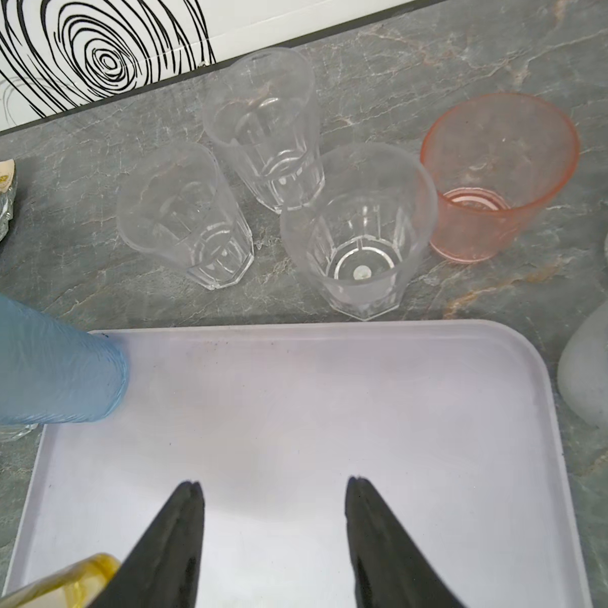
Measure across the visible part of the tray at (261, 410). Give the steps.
Actual span ≈ 38.6 cm
Edges: (35, 464), (563, 464)
Span in the image = 563 − 35 = 528 px
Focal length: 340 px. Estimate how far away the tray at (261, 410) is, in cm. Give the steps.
Distance = focal length × actual span / span in the image = 340 × 38.6 / 528 = 24.9 cm
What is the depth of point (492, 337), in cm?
22.0
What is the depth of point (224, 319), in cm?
29.6
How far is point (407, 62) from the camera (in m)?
0.319
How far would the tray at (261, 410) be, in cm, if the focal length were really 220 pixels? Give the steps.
Distance = focal length × actual span / span in the image = 220 × 38.6 / 528 = 16.1 cm
